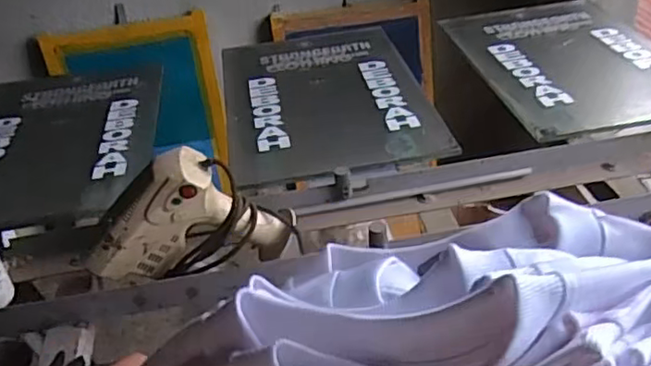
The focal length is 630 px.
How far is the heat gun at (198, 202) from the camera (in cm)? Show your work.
Edges: (101, 238), (290, 237)
True size ~ 26.6 cm
Size in pixels = sqrt((290 - 101)**2 + (238 - 237)**2) = 189 px
Depth = focal length * true size / size in pixels = 630 * 26.6 / 189 = 88.7 cm
